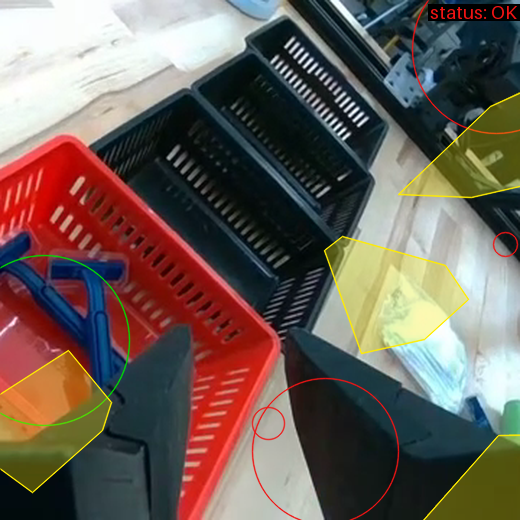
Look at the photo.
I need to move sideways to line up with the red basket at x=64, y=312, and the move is 2.9 in left.
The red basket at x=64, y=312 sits 8.9 in from the camera.
